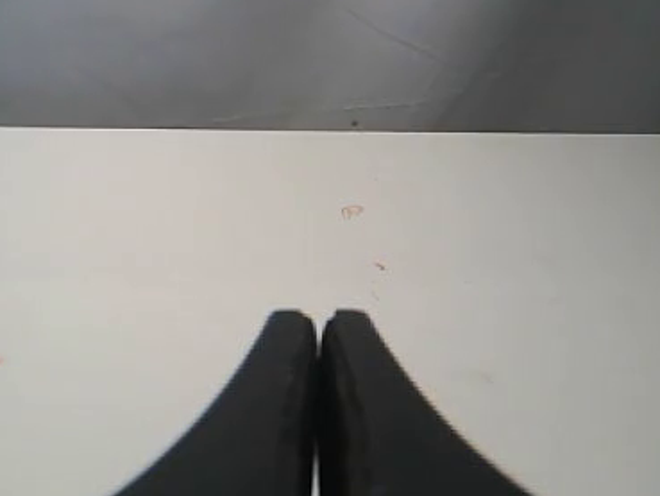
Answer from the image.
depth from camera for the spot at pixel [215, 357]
about 45.8 cm
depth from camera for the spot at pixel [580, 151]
about 69.2 cm
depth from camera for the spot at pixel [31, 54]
about 95.5 cm
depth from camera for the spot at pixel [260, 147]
about 67.9 cm
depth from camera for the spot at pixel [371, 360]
about 10.2 cm
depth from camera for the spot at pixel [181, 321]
about 48.3 cm
